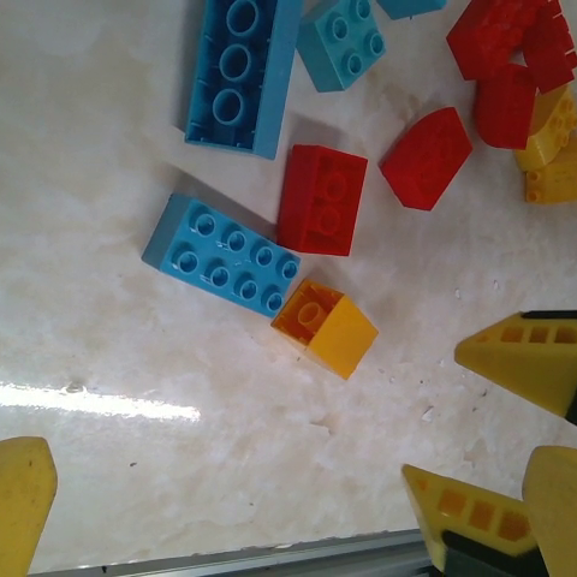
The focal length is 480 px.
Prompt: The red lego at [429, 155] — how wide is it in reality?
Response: about 1.5 inches

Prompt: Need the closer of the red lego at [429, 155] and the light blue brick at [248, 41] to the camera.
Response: the light blue brick

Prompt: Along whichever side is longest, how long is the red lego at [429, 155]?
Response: about 2.1 inches

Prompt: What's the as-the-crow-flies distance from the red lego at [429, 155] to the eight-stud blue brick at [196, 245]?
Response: about 5.6 inches

